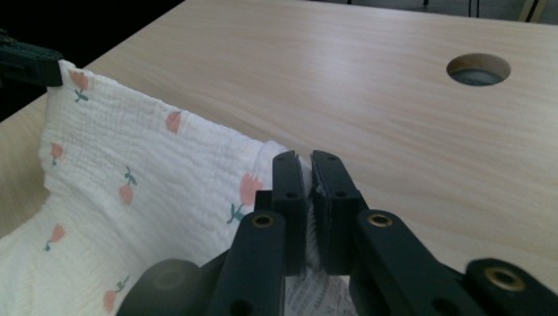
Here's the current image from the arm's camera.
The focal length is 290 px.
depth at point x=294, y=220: 7.7 centimeters
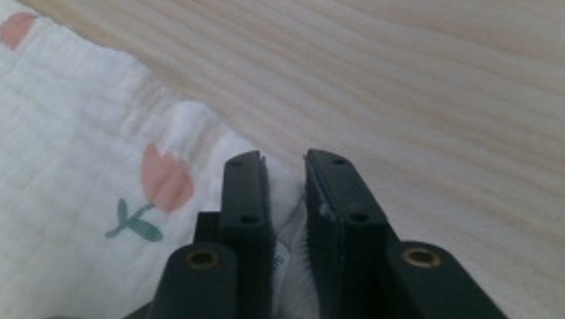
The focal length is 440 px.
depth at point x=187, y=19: 14.7 centimeters
